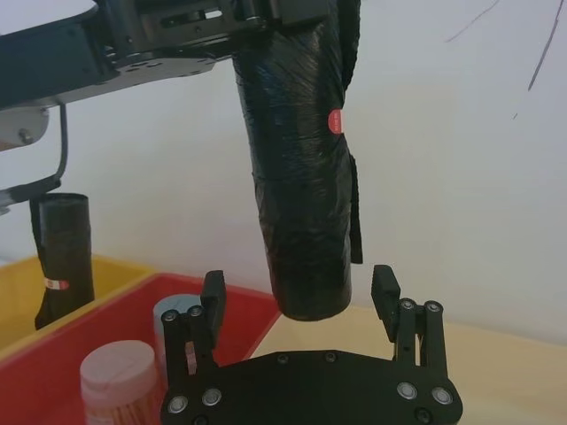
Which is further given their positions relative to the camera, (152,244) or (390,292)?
(152,244)

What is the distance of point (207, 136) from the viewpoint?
1.373 feet

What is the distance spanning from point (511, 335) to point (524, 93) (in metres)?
0.231

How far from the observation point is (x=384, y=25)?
1.088 feet

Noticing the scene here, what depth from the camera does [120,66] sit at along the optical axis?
123 millimetres

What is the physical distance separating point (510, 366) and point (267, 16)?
0.348 m

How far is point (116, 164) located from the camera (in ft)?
1.570

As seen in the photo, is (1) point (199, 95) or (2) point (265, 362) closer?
(2) point (265, 362)

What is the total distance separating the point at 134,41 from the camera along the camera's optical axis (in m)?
0.116

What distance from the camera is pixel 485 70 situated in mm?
312

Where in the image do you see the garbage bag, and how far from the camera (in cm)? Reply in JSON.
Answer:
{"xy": [297, 177], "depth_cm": 14.7}

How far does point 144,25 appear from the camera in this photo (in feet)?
0.385

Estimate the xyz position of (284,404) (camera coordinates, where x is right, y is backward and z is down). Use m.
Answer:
(0.000, -0.101, 0.056)

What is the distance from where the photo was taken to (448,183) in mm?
338

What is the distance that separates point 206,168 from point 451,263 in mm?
295

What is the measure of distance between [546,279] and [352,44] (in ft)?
1.016

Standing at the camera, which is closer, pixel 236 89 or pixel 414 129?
pixel 414 129

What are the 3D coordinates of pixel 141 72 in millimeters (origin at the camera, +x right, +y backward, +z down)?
(-57, -137, -56)
